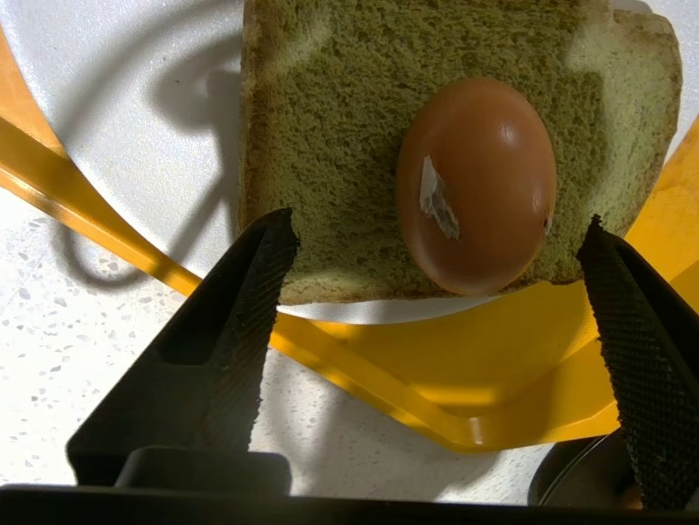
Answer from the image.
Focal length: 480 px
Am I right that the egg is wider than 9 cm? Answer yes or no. No
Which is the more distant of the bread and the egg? The bread
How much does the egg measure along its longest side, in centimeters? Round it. ~5 cm
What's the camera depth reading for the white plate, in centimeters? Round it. ~12 cm
